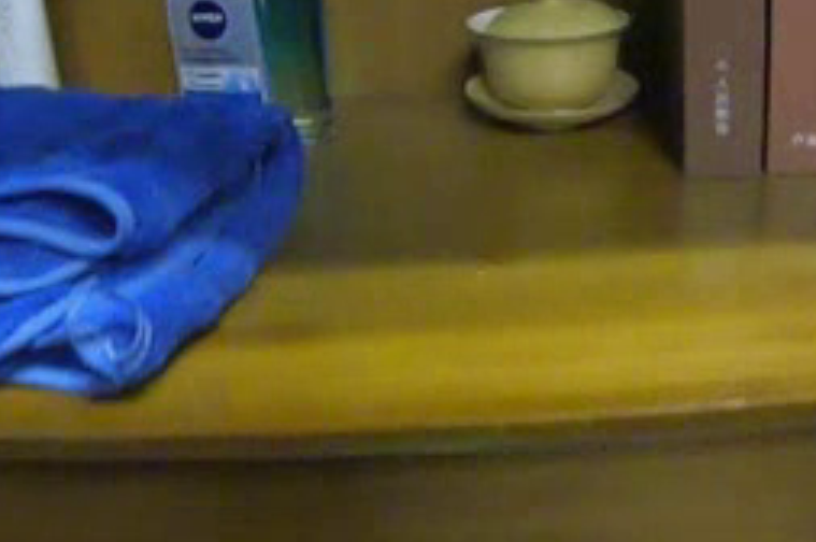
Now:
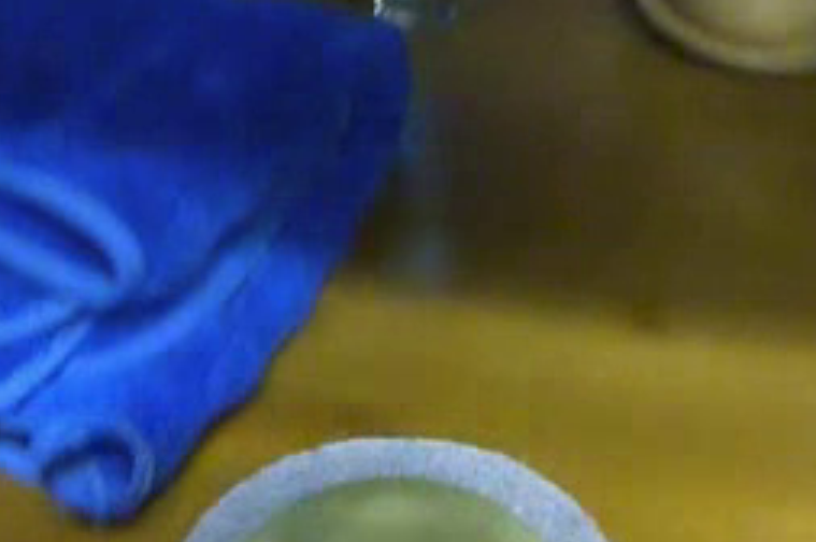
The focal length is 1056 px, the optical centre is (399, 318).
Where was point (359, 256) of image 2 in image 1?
[282, 257]
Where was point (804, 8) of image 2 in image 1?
[587, 69]
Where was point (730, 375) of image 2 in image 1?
[562, 276]
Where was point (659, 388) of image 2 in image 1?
[511, 288]
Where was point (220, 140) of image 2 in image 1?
[177, 160]
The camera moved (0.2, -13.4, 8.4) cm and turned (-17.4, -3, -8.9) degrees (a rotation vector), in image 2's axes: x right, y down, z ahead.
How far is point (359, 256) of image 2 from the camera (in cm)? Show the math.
In image 1: (282, 257)
Lens distortion: too large to triangulate
Depth by eye ≈ 30.0 cm
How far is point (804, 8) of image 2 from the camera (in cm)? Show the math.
In image 1: (587, 69)
Lens distortion: too large to triangulate
Depth by eye ≈ 34.1 cm
